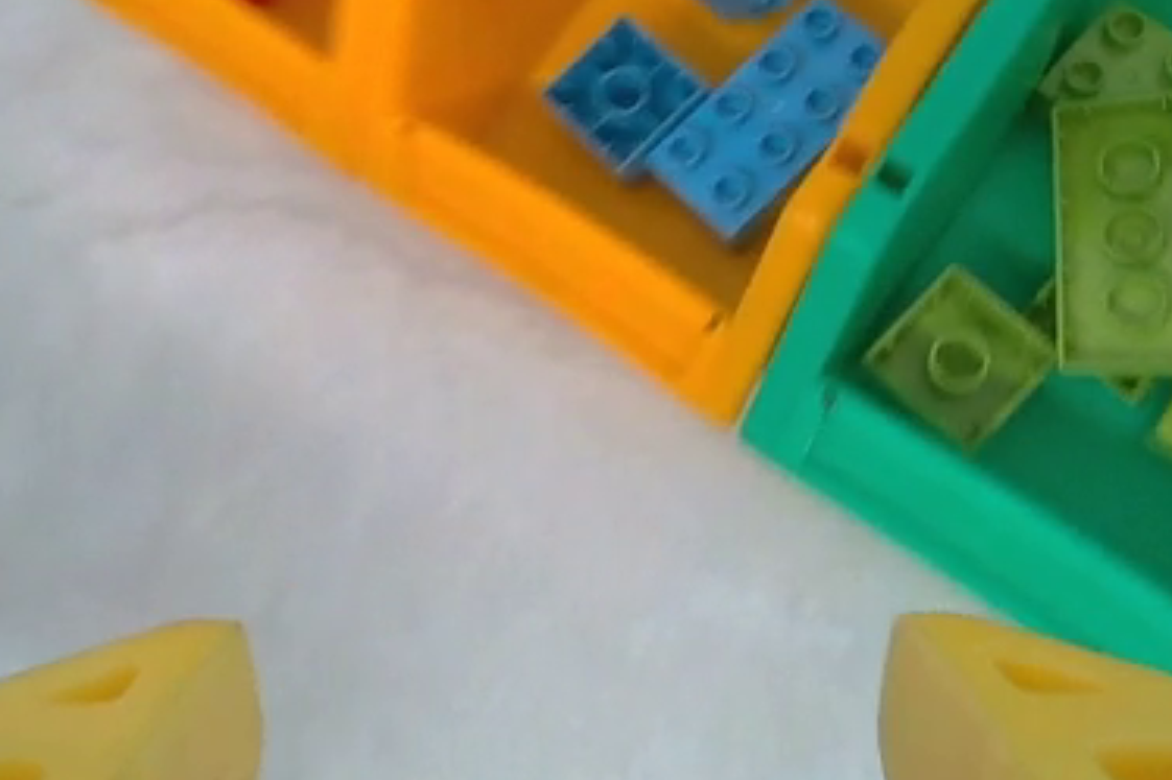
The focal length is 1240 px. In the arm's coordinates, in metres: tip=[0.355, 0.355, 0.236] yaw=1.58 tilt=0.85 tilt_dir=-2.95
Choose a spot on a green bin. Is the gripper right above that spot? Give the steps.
Green bin: at (985, 524)
Where the gripper would land: (752, 688)
Gap right in the picture ≈ 0.052 m
Gap up in the picture ≈ 0.031 m
Picture right, in the arm's axes = (cos(yaw), sin(yaw)) = (cos(1.58), sin(1.58)) = (-0.009, 1.000)
Picture up, in the arm's axes = (-sin(yaw), cos(yaw)) = (-1.000, -0.009)
Move = gap right * picture right + gap up * picture up = 0.052 * (-0.009, 1.000) + 0.031 * (-1.000, -0.009) = (-0.031, 0.052) m
Goal = tip + move = (0.355, 0.355) + (-0.031, 0.052) = (0.324, 0.407) m
Distance to move = sqrt((-0.031)^2 + 0.052^2) = 0.061 m
Lined up (within 0.02 m)? 0.061 >= 0.02, so no
